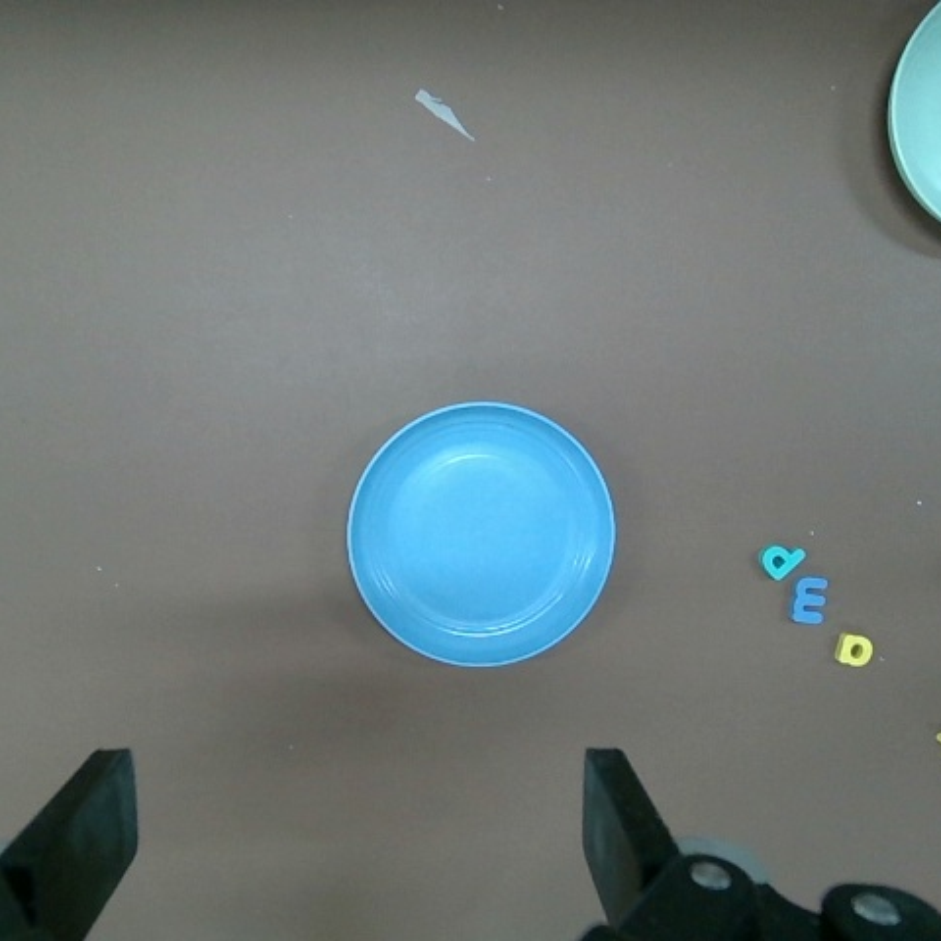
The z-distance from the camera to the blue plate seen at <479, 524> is 22.8 inches.
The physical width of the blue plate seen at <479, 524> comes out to 7.7 inches.
